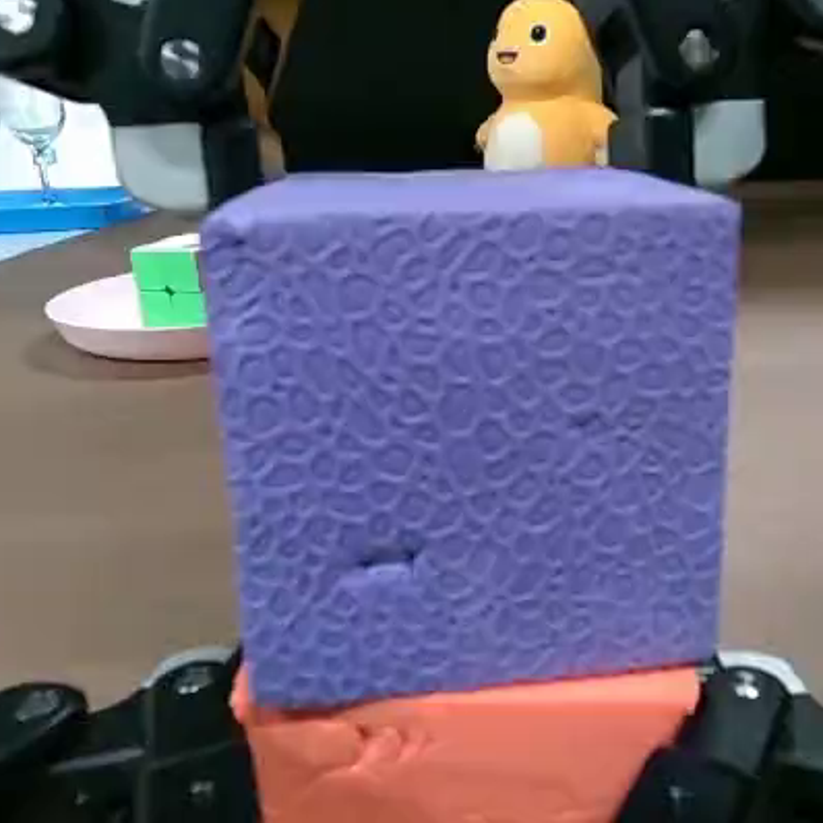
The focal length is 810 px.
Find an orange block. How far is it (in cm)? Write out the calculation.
Pixel: (468, 753)
Edges: (251, 744), (658, 746)
Size in the image = sqrt((658 - 251)^2 + (746 - 744)^2) = 407 px
Real size ≈ 4.8 cm
Depth = focal length * real size / size in the image = 810 * 4.8 / 407 = 9.6 cm
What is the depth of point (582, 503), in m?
0.089
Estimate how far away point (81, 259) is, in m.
0.746
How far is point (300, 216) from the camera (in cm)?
7.9
